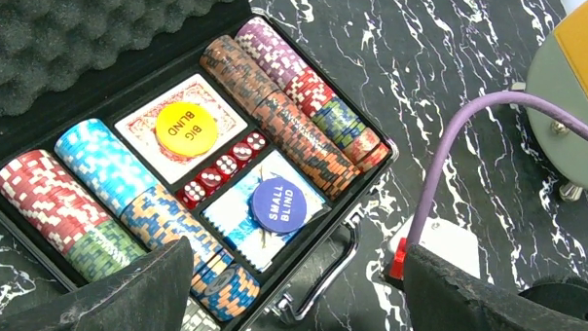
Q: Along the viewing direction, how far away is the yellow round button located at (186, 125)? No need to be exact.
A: 34 centimetres.
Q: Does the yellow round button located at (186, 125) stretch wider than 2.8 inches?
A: No.
